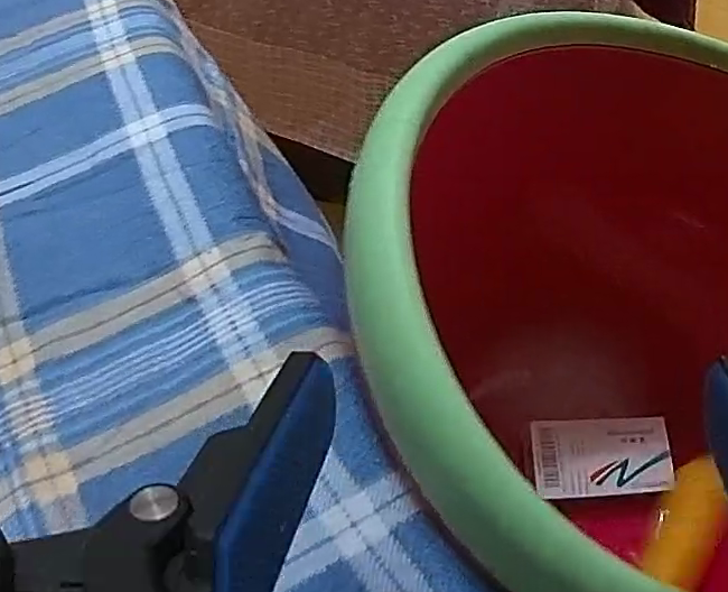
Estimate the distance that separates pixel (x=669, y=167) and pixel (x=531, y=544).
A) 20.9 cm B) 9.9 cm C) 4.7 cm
A) 20.9 cm

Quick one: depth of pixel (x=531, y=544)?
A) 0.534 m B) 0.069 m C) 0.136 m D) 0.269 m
C) 0.136 m

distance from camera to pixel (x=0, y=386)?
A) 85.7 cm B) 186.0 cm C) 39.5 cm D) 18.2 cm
D) 18.2 cm

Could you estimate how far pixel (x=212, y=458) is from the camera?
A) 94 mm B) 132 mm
A) 94 mm

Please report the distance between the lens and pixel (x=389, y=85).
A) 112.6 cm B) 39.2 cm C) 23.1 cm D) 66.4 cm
D) 66.4 cm

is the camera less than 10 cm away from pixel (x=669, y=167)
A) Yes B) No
B) No

